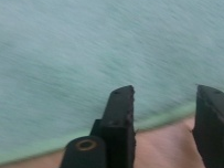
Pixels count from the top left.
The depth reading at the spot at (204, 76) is 13.6 centimetres.
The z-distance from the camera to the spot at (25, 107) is 14.6 centimetres.
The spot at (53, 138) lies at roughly 13.4 centimetres from the camera.
